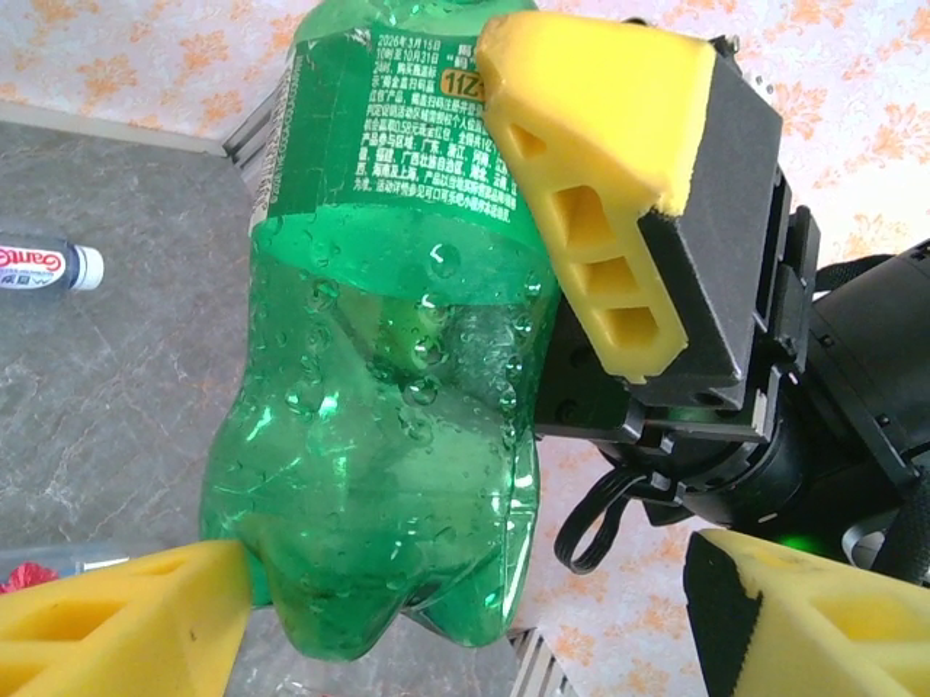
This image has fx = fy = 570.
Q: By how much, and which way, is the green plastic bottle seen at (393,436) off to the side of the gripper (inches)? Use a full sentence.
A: The lateral move that lines the hand up with the green plastic bottle seen at (393,436) is 0.4 in left.
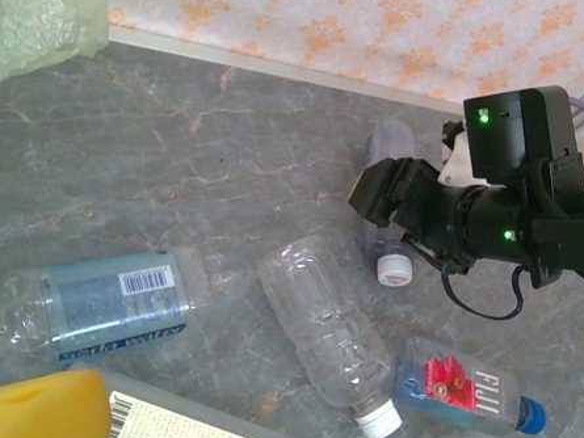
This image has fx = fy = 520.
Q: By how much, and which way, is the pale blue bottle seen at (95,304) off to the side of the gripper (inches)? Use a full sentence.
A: The lateral move that lines the hand up with the pale blue bottle seen at (95,304) is 6.2 in left.
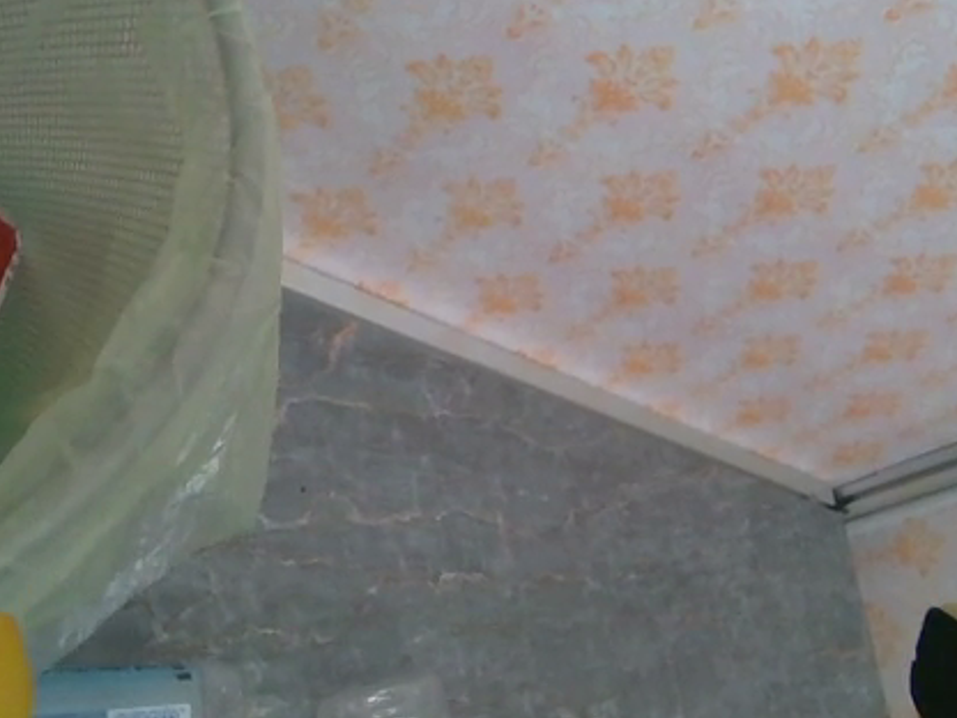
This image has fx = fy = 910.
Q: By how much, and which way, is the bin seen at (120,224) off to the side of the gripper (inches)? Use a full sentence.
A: The lateral move that lines the hand up with the bin seen at (120,224) is 3.7 in left.
